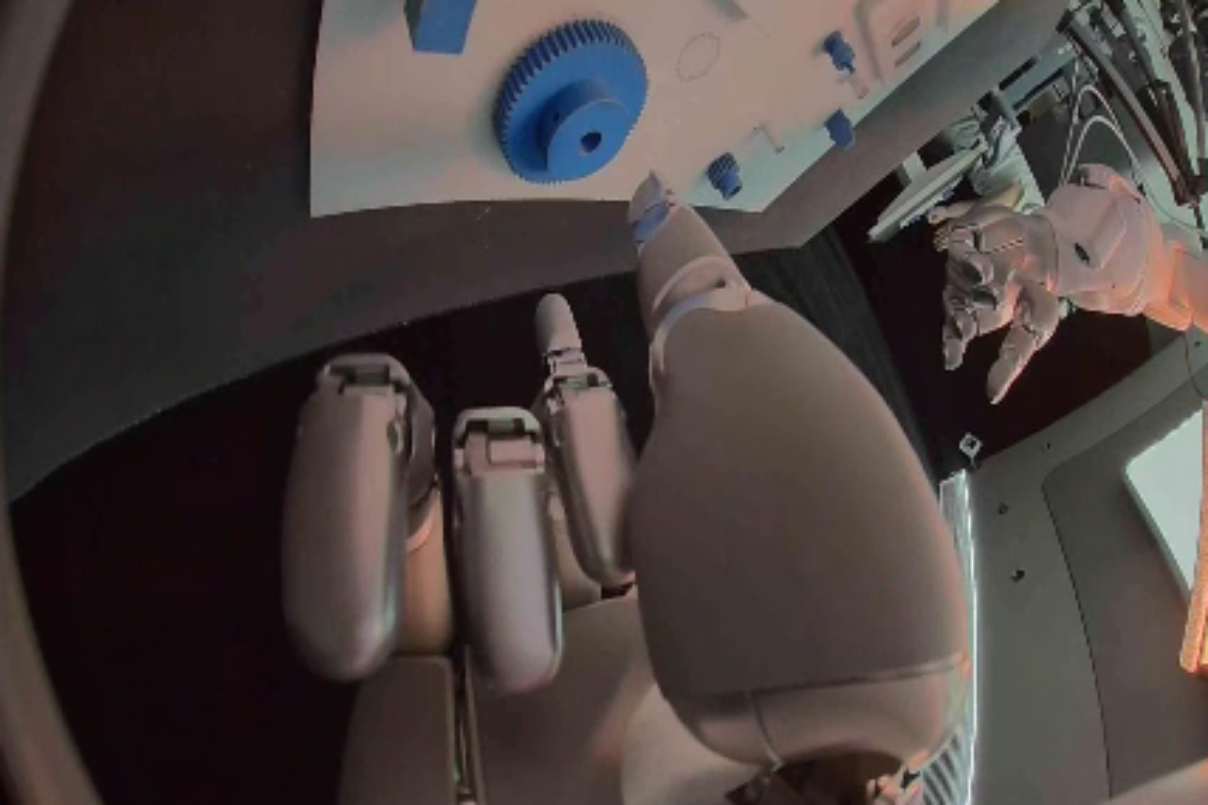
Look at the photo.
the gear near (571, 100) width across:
2.2 in
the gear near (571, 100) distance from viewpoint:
4.4 in
